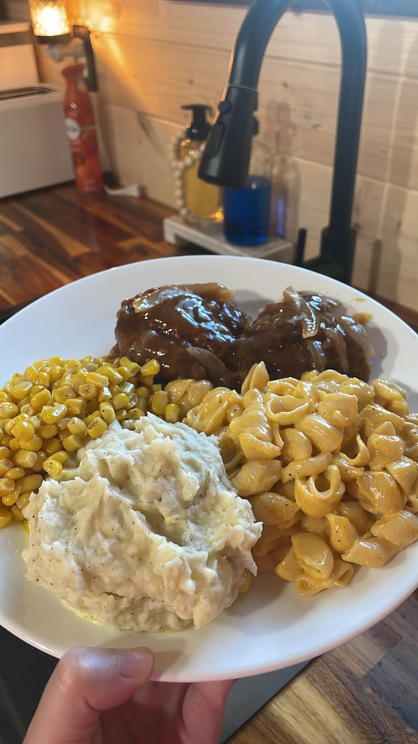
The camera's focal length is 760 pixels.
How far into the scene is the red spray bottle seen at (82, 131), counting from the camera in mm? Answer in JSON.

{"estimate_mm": 1207}

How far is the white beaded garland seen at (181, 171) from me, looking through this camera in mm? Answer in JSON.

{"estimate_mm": 1037}

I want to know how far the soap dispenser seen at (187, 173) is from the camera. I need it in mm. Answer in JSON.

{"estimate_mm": 1045}

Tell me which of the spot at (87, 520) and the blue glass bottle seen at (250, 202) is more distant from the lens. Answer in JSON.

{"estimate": "blue glass bottle seen at (250, 202)"}

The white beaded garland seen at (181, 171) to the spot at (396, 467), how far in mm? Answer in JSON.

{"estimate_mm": 573}

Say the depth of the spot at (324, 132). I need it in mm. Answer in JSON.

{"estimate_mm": 941}

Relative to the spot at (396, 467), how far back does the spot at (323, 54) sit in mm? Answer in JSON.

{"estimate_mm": 277}

